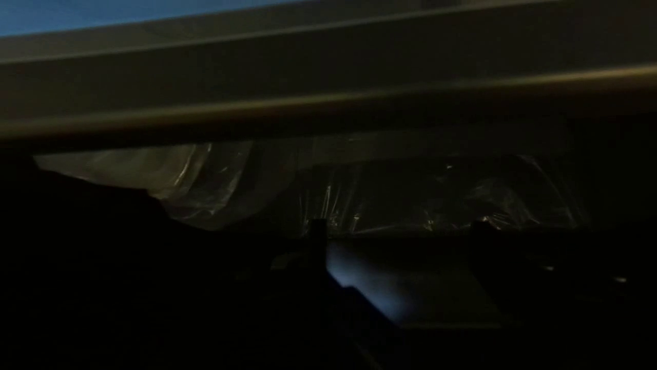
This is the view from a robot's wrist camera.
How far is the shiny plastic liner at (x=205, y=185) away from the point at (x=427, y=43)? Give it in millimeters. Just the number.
211
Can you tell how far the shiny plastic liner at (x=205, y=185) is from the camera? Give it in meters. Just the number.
0.255
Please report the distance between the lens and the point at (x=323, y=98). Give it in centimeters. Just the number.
7.8
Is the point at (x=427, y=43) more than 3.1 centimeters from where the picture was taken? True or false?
True.
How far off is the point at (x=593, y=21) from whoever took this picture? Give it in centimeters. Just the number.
7.1
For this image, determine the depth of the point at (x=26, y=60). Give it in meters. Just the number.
0.091
